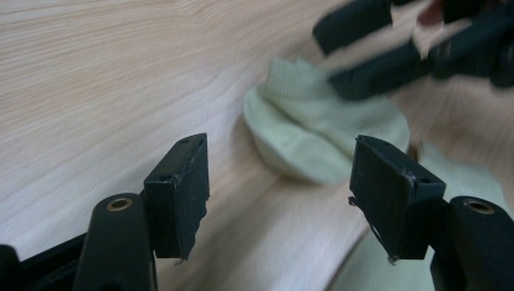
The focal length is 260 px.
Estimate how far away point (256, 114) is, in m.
0.15
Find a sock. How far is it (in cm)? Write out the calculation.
Location: (297, 152)
Edge pixels: (243, 106), (333, 182)
Size in pixels = sqrt((333 - 243)^2 + (182 - 106)^2) = 118 px
True size: about 6.7 cm
Distance from the camera = focal length * true size / size in pixels = 260 * 6.7 / 118 = 14.8 cm
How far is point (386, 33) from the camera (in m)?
0.24
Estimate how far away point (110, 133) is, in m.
0.12
